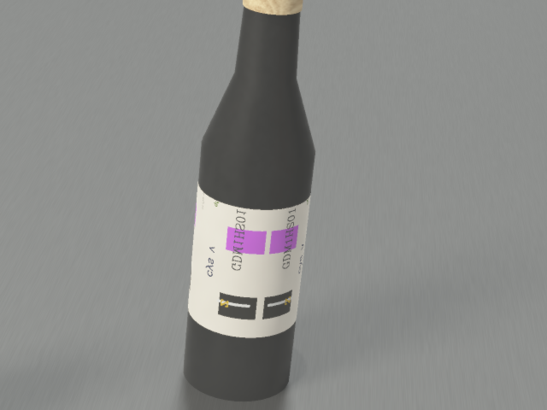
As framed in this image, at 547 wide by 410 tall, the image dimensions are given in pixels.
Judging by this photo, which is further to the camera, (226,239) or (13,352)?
(13,352)

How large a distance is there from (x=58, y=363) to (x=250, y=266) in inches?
5.21

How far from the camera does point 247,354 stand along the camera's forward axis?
0.751 metres

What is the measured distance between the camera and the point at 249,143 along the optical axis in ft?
2.316

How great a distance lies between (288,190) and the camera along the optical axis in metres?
0.717

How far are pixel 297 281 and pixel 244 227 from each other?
0.169ft

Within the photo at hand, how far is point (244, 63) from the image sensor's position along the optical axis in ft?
2.311

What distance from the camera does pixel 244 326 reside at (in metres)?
0.744

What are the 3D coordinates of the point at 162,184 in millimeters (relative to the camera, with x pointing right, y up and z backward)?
(-81, 15, -1022)

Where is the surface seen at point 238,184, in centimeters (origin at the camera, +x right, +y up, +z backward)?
(-1.8, 1.0, -71.2)

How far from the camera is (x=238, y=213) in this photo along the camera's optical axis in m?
0.718

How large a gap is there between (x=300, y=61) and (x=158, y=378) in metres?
0.590

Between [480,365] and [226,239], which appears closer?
[226,239]

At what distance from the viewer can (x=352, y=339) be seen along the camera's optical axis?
0.838 m

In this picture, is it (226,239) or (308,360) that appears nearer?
(226,239)

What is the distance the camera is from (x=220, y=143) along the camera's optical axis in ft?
2.340

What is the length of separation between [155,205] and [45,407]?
0.272m
